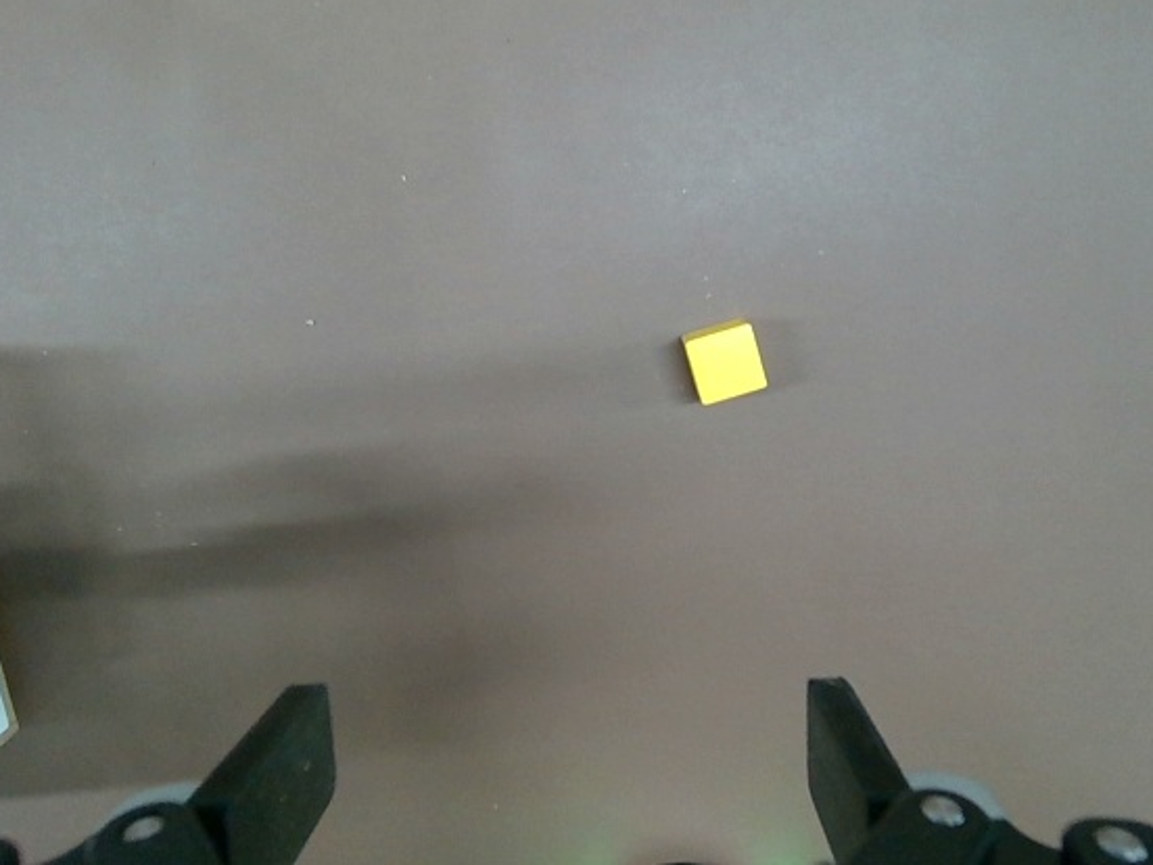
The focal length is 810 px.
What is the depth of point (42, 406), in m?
0.651
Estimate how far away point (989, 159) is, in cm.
60.3
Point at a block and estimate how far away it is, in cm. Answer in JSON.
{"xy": [723, 362], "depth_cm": 59.5}
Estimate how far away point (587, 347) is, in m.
0.636
